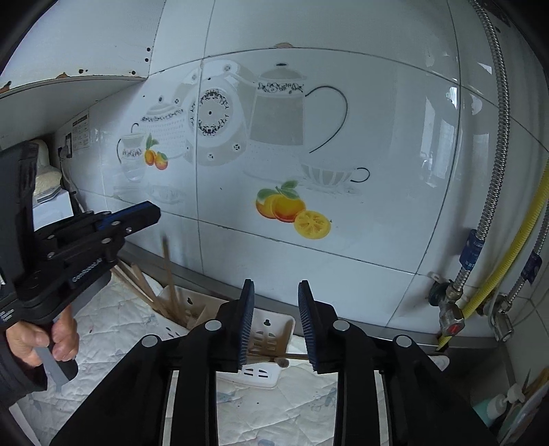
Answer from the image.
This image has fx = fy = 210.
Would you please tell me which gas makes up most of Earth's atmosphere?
Nitrogen
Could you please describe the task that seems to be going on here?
Hand-held grippers are being used to handle utensils at a white holder on a kitchen counter.
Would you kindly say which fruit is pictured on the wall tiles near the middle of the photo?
Oranges
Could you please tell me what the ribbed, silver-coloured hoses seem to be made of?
Braided or ribbed metal
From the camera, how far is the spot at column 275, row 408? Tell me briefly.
About 0.251 m from the camera.
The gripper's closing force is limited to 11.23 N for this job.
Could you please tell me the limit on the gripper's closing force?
11.23 N
